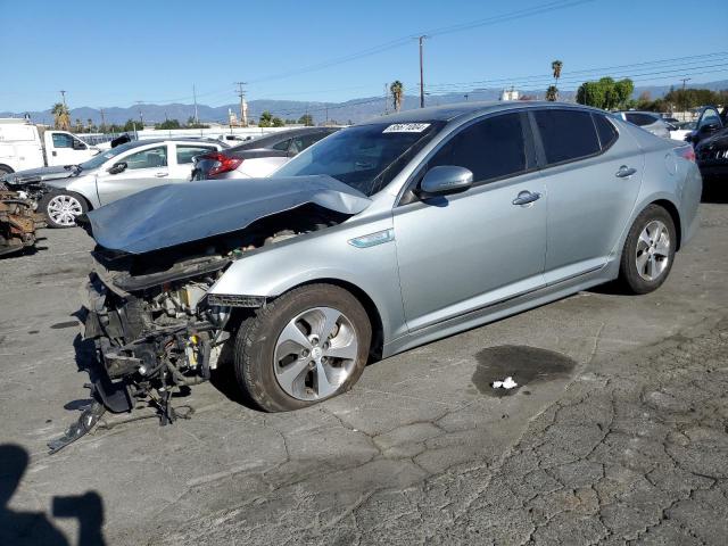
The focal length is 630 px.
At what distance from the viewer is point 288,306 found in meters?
3.44

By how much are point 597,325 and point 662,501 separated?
2353mm

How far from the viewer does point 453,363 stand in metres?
4.32

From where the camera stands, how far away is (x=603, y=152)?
16.4 ft

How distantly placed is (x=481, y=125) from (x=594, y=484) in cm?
255

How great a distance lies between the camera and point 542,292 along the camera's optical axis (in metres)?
4.61

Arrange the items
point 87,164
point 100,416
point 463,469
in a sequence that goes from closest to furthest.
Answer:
point 463,469 → point 100,416 → point 87,164

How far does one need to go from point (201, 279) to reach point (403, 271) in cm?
120

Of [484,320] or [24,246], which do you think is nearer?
[484,320]

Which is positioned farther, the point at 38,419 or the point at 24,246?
the point at 24,246

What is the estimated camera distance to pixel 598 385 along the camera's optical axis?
151 inches

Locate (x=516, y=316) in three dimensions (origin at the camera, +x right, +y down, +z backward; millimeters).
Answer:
(1271, 364, -5207)

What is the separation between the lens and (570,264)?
4.77 m

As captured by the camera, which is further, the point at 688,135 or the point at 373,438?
the point at 688,135

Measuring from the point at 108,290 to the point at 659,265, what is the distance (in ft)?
14.6

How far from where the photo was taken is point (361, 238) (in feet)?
12.2

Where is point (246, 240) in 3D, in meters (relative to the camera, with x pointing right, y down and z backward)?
(-0.69, -0.19, -3.68)

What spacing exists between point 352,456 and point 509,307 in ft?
5.94

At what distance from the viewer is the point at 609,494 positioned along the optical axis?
273 cm

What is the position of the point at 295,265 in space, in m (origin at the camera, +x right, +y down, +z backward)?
(-0.38, -0.04, -3.48)

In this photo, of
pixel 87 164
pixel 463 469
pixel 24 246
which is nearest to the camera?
pixel 463 469

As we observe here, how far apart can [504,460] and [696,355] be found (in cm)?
196

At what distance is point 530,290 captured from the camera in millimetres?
4508
